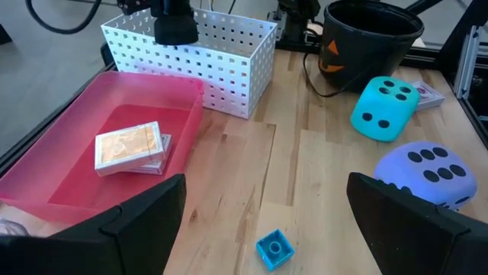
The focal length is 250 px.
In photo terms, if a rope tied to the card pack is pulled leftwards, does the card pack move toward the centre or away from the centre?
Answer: away from the centre
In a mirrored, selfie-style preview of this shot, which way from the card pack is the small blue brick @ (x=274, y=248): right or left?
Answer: left
